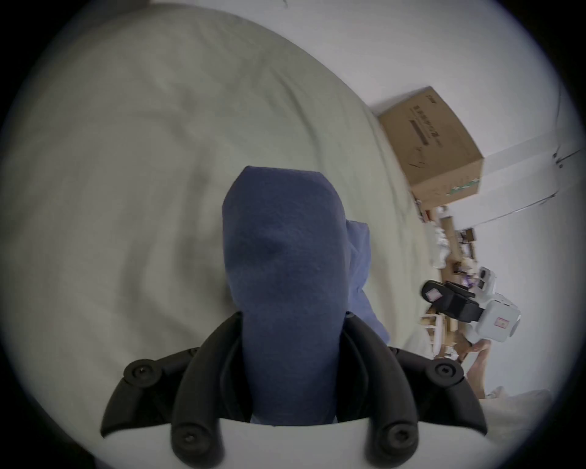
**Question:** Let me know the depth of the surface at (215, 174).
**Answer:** Approx. 5.6 inches.

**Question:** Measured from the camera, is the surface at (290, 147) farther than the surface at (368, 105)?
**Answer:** No.

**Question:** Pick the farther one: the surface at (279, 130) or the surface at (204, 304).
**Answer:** The surface at (279, 130).

